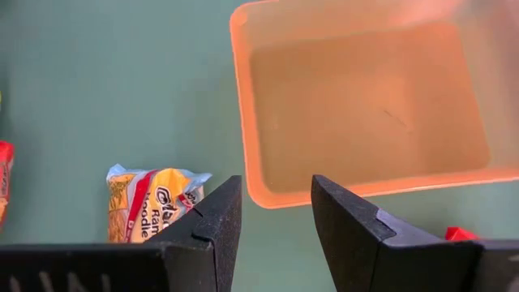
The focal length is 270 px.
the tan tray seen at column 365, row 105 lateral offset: 106 millimetres to the right
